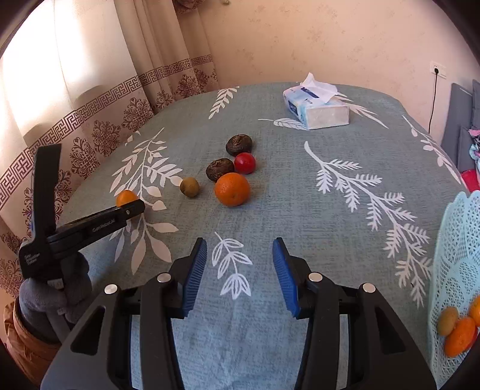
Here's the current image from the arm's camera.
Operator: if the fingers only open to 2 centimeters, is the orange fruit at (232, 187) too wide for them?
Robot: yes
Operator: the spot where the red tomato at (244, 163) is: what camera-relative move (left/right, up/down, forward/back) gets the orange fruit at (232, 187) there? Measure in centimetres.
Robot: 1.4 centimeters to the right / 3.5 centimeters up / 4.3 centimeters forward
